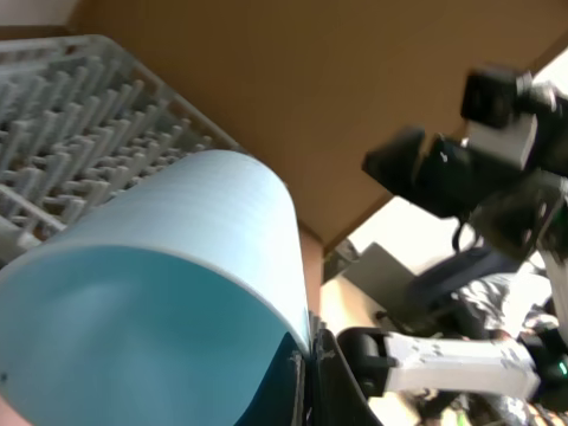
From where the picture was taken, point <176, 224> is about 8.6 centimetres away.
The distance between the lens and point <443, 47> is 73.8 centimetres.
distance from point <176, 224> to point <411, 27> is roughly 79.9 centimetres
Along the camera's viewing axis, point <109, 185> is 57.9 centimetres out.
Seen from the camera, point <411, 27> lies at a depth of 74.0 centimetres.
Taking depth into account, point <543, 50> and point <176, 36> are 73.6 centimetres apart.
